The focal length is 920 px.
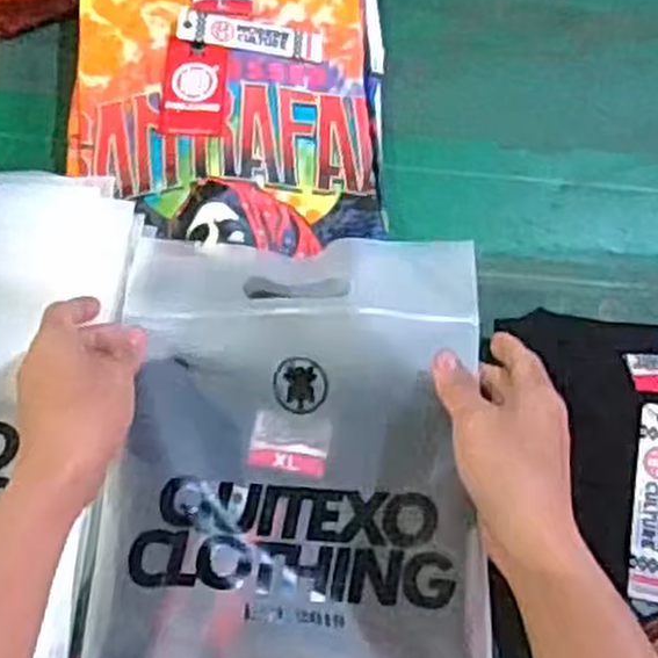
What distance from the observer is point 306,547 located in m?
0.580

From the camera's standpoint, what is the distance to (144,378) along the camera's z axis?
616mm

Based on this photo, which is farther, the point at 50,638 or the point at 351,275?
the point at 351,275

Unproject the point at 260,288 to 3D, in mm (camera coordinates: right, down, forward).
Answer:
(-47, -28, 629)

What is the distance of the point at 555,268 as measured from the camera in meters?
0.703

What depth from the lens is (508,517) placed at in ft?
1.652

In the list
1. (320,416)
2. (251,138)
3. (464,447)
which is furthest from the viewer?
(251,138)

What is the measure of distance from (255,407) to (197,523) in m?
0.084

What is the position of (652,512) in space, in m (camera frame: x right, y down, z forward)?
(0.193, 0.108, 0.576)

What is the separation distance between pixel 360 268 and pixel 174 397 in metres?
0.151

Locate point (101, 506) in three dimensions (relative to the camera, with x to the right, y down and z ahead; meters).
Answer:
(-0.141, 0.109, 0.579)

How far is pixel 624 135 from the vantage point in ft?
2.434

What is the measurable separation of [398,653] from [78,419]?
0.764ft

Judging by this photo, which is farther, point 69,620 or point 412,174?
point 412,174

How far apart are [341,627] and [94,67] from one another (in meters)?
0.439

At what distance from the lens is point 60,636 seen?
0.560 m

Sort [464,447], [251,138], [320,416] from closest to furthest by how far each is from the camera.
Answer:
[464,447] → [320,416] → [251,138]

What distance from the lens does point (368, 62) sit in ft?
2.413

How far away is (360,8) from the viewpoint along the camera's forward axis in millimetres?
745

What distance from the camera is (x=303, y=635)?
561 millimetres

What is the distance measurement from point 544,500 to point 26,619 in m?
0.267

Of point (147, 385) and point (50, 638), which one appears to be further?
point (147, 385)

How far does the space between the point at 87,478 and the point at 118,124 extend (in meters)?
0.292
